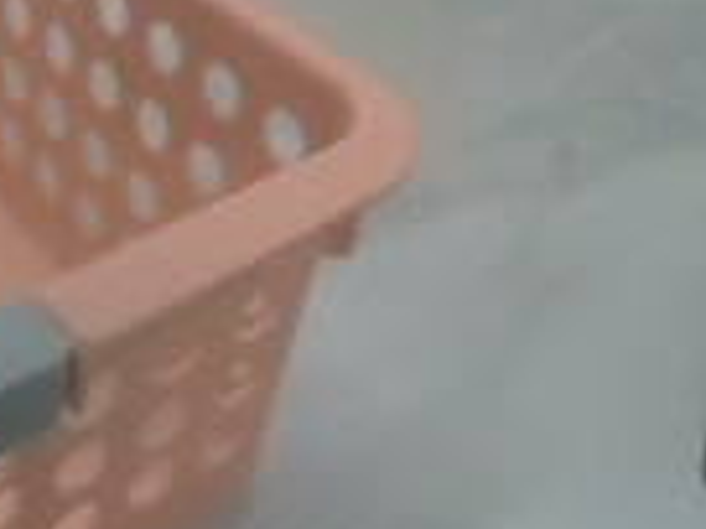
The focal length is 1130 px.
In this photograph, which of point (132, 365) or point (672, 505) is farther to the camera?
point (672, 505)

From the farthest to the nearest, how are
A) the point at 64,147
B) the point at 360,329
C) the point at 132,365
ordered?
the point at 360,329 → the point at 64,147 → the point at 132,365

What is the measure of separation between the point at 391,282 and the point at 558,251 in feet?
0.147

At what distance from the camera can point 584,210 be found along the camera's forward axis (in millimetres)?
295

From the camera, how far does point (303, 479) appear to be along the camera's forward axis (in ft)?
0.704

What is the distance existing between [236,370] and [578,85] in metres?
0.192

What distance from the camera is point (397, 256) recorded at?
0.873ft

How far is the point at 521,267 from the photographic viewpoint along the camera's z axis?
10.79 inches

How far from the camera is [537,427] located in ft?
0.780

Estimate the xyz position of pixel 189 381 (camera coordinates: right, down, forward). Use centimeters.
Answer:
(-2.4, 1.7, 16.2)

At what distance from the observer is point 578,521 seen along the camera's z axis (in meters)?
0.223

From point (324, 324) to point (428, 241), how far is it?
0.041 meters

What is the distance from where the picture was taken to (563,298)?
26.9cm

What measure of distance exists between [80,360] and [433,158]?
0.623 ft

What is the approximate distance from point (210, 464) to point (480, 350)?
8.2cm

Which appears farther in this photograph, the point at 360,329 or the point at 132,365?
the point at 360,329

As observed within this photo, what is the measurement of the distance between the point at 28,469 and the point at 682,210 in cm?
20.4

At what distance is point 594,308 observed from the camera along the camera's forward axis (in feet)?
0.879

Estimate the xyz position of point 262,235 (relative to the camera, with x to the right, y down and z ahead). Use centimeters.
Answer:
(-1.1, -0.3, 13.6)

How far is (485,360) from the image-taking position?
0.248 metres

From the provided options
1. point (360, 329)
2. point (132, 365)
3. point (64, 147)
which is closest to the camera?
point (132, 365)

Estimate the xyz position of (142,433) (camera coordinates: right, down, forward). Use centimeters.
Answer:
(-3.1, 2.5, 16.4)
